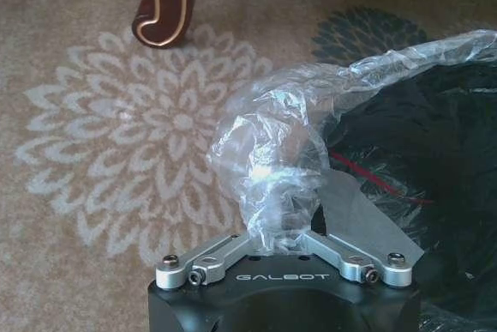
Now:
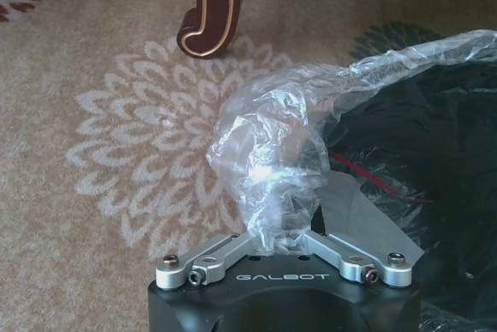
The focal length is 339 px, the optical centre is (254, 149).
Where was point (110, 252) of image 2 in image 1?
[66, 251]
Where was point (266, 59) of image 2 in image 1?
[228, 47]
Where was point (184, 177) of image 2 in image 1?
[144, 170]
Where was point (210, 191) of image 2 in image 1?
[171, 183]
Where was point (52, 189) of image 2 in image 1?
[0, 189]
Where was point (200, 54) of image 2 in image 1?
[158, 44]
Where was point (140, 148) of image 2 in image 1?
[96, 143]
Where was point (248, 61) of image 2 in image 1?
[208, 49]
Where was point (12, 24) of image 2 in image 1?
out of view
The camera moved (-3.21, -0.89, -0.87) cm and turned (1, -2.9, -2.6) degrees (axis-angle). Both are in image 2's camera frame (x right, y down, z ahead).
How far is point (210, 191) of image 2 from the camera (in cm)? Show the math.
Match in image 1: (171, 183)
Lens distortion: small
Corrected for the turn = (171, 183) rotated by (-1, 2.9, 2.6) degrees = (187, 185)
Disparity in x = 187 - 210 = -23 px
Pixels from centre = 187 - 254 = -67 px
Depth = (focal length * move right - pixels from centre * move ahead) / disparity = (339 * (-3.21) - (-67) * (-0.87)) / (-23) = (-1088.19 - 58.29) / (-23) = -1146.48 / (-23) = 49.8 cm
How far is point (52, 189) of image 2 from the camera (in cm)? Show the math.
Match in image 1: (0, 189)
Lens distortion: small
Corrected for the turn = (0, 189) rotated by (-1, 2.9, 2.6) degrees = (24, 183)
Disparity in x = 24 - 52 = -28 px
Pixels from centre = 24 - 254 = -230 px
Depth = (focal length * move right - pixels from centre * move ahead) / disparity = (339 * (-3.21) - (-230) * (-0.87)) / (-28) = (-1088.19 - 200.1) / (-28) = -1288.29 / (-28) = 46.0 cm
